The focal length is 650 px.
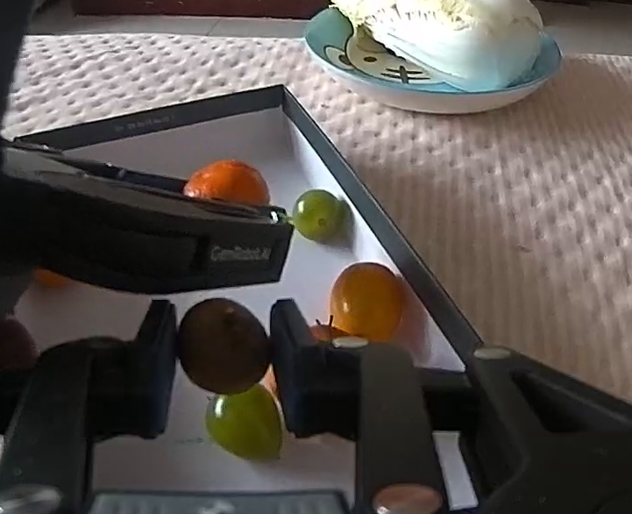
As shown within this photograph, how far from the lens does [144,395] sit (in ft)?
0.312

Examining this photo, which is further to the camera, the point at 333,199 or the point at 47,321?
the point at 333,199

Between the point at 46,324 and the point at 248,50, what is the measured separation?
0.327m

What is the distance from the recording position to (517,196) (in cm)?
37.9

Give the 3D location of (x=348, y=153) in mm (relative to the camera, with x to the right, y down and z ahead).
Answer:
(21, -67, 418)

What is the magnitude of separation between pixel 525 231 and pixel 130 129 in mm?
241

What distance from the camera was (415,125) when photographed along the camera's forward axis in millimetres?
441

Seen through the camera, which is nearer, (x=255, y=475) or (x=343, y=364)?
(x=343, y=364)

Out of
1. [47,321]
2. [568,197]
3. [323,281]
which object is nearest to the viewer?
[47,321]

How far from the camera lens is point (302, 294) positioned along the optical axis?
0.317 metres

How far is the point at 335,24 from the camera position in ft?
1.723

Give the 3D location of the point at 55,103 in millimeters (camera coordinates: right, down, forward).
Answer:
(-205, -119, 475)

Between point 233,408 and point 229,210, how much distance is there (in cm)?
8.9

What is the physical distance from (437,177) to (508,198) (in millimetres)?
47

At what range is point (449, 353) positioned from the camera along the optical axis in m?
0.259

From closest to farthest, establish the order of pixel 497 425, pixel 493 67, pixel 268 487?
pixel 497 425 → pixel 268 487 → pixel 493 67

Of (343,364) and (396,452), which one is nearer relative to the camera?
(396,452)

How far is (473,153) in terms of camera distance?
41.5 cm

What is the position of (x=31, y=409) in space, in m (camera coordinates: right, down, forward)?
(-0.034, 0.020, 0.073)

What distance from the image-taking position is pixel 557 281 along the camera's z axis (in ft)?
1.061

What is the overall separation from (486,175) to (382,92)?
3.73 inches

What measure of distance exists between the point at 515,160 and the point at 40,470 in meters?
0.391

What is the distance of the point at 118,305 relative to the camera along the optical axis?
0.307 meters
